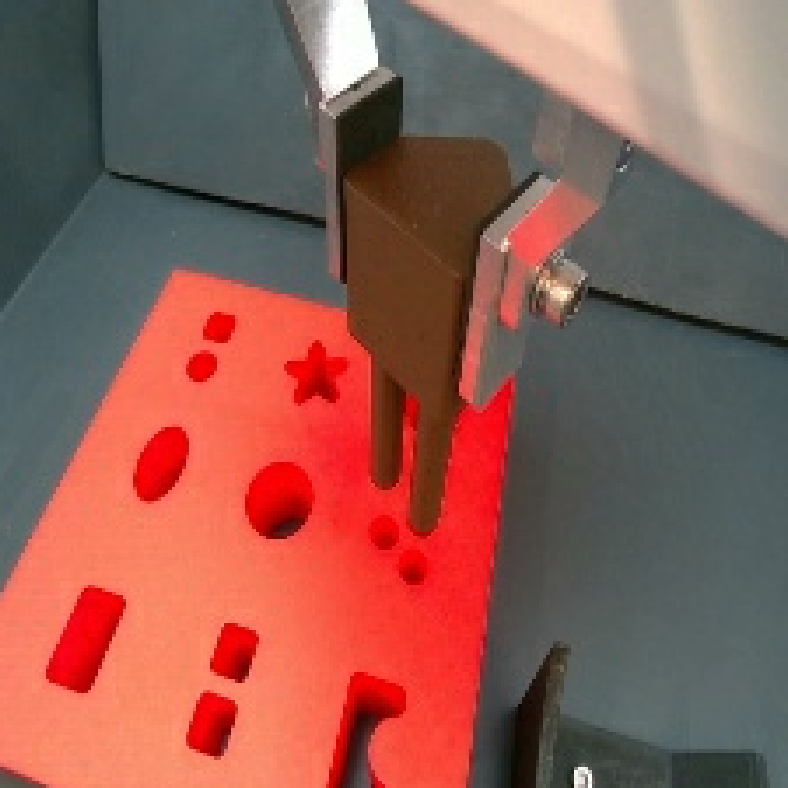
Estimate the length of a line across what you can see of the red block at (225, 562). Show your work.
Real size: about 22.5 cm
Edges: (59, 491), (477, 671)
Apparent size = sqrt((477 - 59)^2 + (671 - 491)^2) = 455 px
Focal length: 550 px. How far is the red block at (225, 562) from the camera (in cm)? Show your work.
Distance = focal length * real size / apparent size = 550 * 22.5 / 455 = 27.2 cm
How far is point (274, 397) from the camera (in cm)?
31.6
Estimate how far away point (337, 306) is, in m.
0.42
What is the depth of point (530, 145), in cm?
41.2
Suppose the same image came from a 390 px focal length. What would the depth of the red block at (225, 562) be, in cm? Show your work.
Distance = focal length * real size / apparent size = 390 * 22.5 / 455 = 19.3 cm
